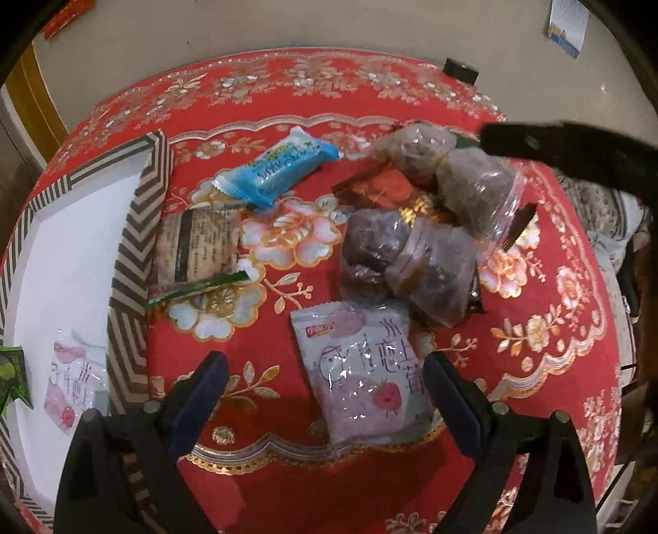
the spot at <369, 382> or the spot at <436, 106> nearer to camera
the spot at <369, 382>

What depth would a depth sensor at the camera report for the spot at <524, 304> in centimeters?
around 14.8 cm

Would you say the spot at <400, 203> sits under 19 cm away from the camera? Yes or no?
yes

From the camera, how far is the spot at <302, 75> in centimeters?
around 25.9 cm

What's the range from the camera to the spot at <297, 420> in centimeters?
around 11.5 cm

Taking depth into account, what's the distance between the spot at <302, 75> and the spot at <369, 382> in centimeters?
around 36.5 cm

